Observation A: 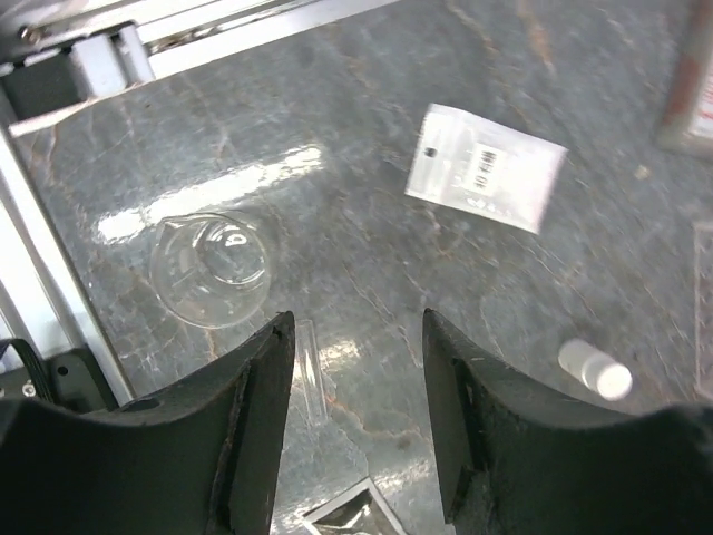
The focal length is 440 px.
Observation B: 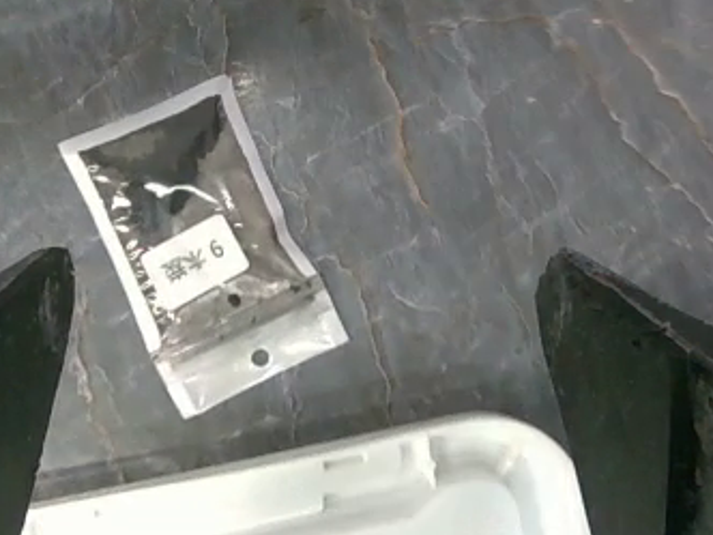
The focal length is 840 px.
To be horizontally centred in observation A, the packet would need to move left.
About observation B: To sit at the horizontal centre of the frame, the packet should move right.
